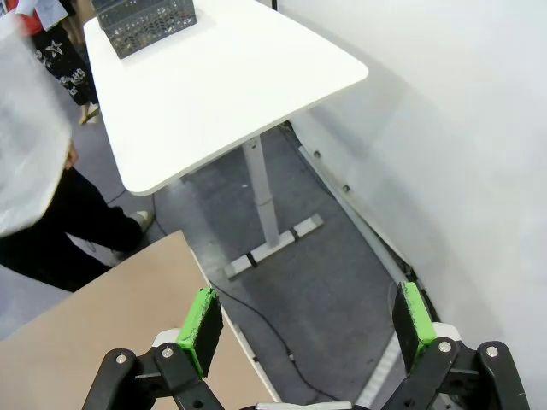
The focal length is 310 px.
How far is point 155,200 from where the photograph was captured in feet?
4.69

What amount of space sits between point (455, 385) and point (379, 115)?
33.59 inches

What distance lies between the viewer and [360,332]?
1104 millimetres

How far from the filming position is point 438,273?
2.965ft

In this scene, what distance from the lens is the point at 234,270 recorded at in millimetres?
1233

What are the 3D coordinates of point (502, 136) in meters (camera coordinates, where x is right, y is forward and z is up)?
(0.432, 0.475, 0.145)

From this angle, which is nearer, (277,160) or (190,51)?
(190,51)

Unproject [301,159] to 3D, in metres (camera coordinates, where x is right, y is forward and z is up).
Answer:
(0.116, 1.514, 0.257)

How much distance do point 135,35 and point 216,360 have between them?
79.0 centimetres

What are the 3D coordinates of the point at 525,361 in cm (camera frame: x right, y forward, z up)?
(69.5, 59.3, -42.3)

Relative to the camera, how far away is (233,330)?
0.38m

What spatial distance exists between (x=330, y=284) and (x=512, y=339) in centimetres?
72.5

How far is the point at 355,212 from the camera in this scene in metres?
1.28

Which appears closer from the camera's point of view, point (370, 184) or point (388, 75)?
point (388, 75)

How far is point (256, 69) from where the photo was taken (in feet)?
1.96

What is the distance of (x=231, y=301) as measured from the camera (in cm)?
118.6

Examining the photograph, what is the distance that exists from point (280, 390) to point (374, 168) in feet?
2.82

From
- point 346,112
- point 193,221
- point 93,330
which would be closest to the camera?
point 93,330

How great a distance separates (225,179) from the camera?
147.3 centimetres

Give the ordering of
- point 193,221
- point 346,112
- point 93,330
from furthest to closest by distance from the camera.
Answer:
1. point 193,221
2. point 346,112
3. point 93,330

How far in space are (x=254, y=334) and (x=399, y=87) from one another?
971 millimetres

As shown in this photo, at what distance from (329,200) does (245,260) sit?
0.47 meters

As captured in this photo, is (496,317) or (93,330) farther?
(496,317)
